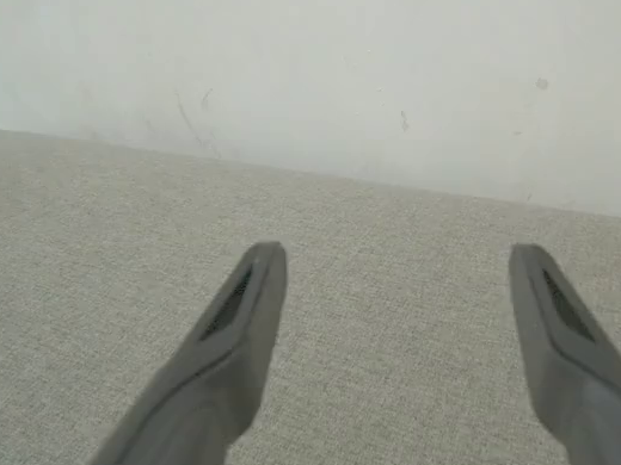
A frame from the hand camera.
quick check: the point at <608, 453> or the point at <38, 414> closer to cam?
the point at <608, 453>
Report the depth value at the point at <109, 8>.
24.1 inches
Compare the depth of the point at <28, 103> and the point at <551, 110>; which is closer to the camera?
the point at <551, 110>
Tell me the distance from the viewpoint to the point at <315, 252>.
13.4 inches
Would you say the point at <344, 398> sits under 17 inches away from the camera? Return a boolean.
true
